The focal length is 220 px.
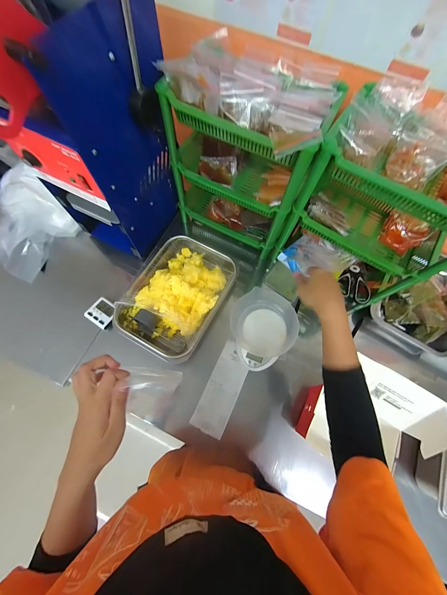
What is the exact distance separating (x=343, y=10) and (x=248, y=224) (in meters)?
0.451

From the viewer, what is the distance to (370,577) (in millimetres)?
184

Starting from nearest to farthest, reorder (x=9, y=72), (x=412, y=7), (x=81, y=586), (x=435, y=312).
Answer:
(x=81, y=586), (x=9, y=72), (x=412, y=7), (x=435, y=312)

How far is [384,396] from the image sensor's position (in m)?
0.456

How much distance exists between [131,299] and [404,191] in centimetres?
57.0

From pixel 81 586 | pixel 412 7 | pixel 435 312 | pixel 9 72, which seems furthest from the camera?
pixel 435 312

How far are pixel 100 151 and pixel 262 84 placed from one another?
0.281 meters

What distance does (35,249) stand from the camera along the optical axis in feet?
2.229

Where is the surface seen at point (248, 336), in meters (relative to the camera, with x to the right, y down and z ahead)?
(0.063, 0.097, 0.558)

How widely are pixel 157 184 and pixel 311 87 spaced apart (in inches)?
14.64

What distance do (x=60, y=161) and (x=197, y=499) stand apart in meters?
0.577

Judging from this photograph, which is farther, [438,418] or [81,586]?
[438,418]

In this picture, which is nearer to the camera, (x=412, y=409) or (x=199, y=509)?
(x=199, y=509)

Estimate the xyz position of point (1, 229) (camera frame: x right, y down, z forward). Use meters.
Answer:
(-0.641, -0.196, 0.642)

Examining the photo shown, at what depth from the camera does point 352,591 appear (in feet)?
0.582

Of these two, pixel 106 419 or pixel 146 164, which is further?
pixel 146 164

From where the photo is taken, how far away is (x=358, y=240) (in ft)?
1.674

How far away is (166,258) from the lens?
0.611 m

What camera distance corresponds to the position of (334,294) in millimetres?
357

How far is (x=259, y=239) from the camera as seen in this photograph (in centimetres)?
61.0

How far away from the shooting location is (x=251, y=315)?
0.563 m

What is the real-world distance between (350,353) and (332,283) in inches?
4.50

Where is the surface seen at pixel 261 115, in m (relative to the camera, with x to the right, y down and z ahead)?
(0.065, -0.307, 0.376)
